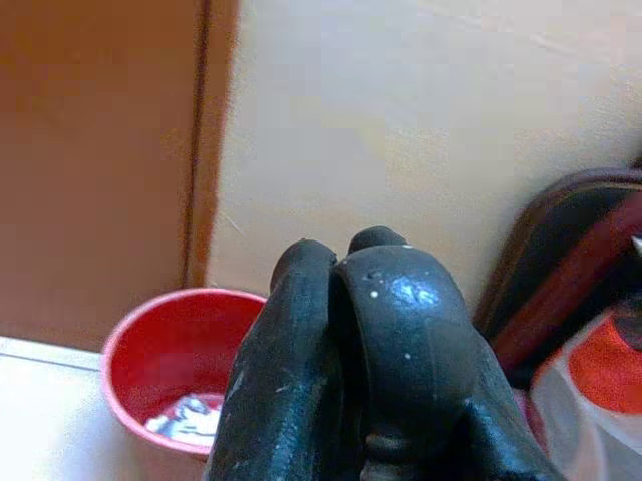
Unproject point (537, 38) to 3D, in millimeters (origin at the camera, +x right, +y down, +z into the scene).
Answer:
(239, -217, 448)

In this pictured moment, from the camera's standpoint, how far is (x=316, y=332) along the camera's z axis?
0.201 feet

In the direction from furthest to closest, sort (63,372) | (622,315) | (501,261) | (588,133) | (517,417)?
1. (63,372)
2. (501,261)
3. (588,133)
4. (622,315)
5. (517,417)

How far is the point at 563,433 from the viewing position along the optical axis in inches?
18.30

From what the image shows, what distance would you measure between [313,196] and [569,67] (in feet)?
1.133

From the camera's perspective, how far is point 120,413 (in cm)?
47.4

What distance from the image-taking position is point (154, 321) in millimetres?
605

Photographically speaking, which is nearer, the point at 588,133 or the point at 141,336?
the point at 588,133

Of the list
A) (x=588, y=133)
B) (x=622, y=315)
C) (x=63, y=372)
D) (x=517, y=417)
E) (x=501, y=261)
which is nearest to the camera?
(x=517, y=417)

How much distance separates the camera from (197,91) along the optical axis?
0.499 m

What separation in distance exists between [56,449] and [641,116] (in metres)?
0.979

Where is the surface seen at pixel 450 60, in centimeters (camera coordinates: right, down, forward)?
(14.8, -19.9, 46.4)

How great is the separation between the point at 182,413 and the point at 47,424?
223mm

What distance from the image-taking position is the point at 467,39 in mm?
450

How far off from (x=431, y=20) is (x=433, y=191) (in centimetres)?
21.3

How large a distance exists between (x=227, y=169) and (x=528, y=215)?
40.6 cm

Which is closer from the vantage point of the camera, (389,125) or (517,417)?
(517,417)

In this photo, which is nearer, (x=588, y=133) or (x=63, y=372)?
(x=588, y=133)

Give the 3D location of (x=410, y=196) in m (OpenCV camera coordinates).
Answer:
(0.123, -0.051, 0.561)

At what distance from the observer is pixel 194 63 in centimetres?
48.0

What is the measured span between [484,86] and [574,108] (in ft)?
0.385

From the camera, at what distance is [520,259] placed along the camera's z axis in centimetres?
54.4

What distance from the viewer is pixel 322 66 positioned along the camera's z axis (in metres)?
0.473
